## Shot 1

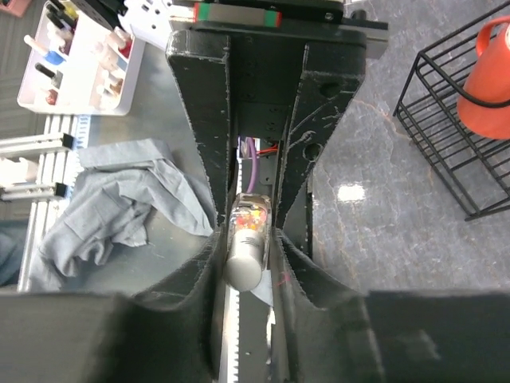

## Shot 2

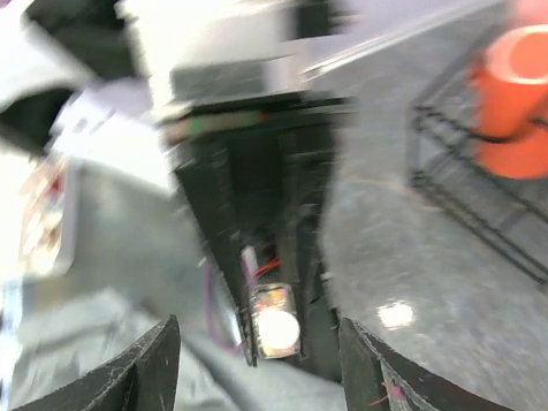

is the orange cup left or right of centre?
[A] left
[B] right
[B]
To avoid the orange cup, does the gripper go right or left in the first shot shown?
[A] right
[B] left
[B]
